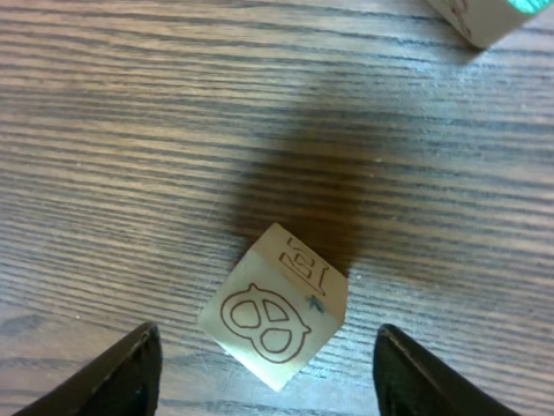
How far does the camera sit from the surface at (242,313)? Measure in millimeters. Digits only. 95
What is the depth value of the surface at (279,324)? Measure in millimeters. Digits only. 94
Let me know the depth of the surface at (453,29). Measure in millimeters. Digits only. 103
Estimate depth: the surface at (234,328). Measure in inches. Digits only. 3.8
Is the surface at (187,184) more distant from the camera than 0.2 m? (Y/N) N.
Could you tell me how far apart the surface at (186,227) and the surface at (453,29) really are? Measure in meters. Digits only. 0.102
